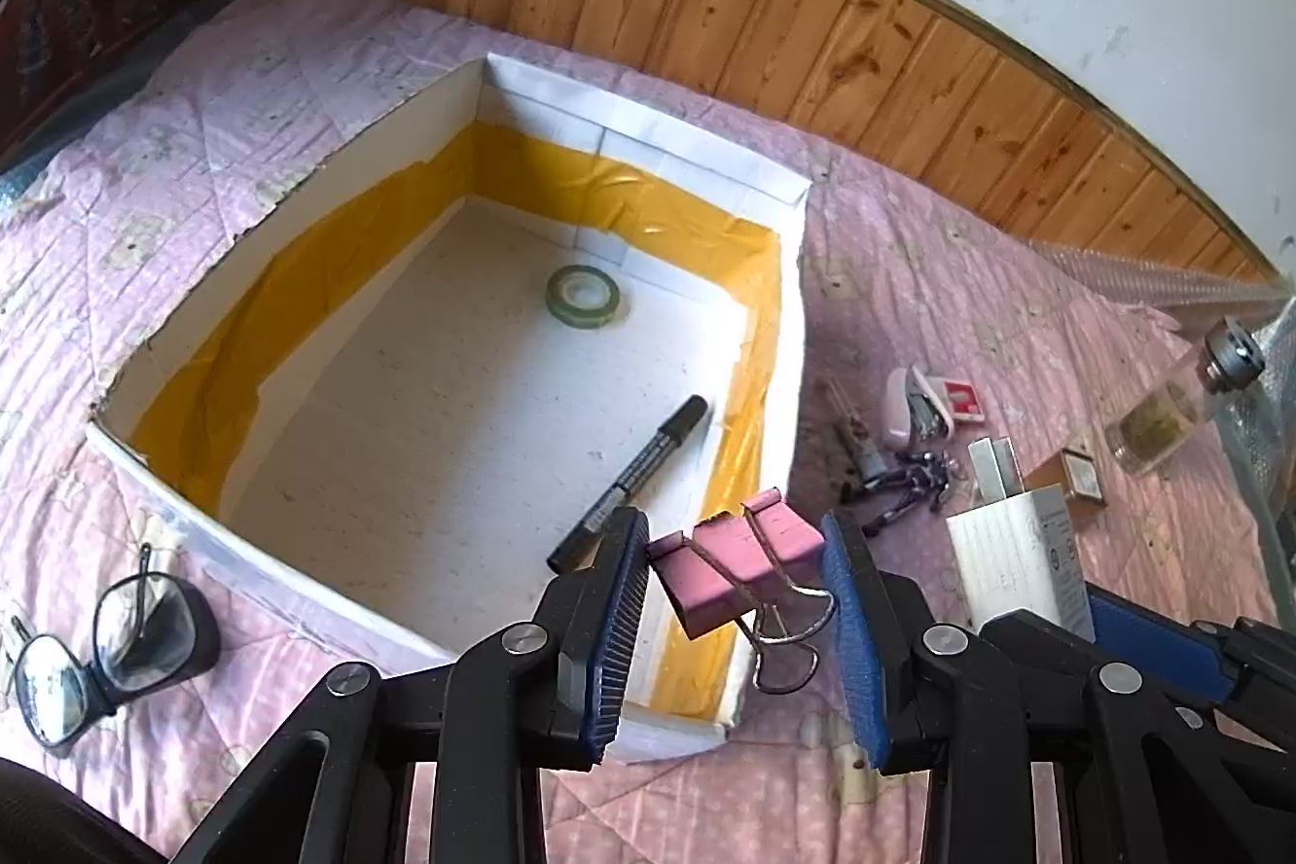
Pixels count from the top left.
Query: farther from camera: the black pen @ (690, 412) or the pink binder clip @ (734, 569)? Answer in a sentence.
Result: From the camera's viewpoint, the farther of the black pen @ (690, 412) and the pink binder clip @ (734, 569) is the black pen.
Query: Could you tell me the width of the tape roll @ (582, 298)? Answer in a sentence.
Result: From the image, the width of the tape roll @ (582, 298) is estimated at 4.8 cm.
